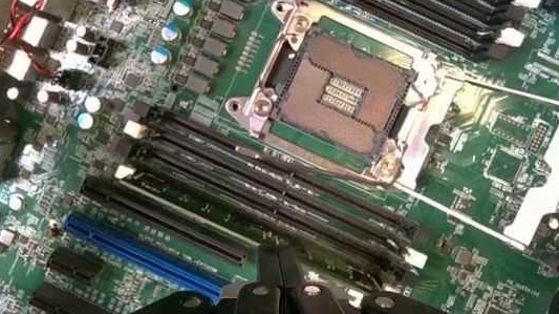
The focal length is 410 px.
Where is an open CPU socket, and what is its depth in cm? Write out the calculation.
Position in the image: (345, 97)
Endpoints: (267, 62), (426, 134)
Span in the image = √((426 − 267)² + (134 − 62)²) = 175 px
Actual span ≈ 8.6 cm
Depth = focal length × actual span / span in the image = 410 × 8.6 / 175 = 20.1 cm
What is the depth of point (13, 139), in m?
0.211
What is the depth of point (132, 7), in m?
0.214
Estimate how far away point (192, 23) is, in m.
0.214
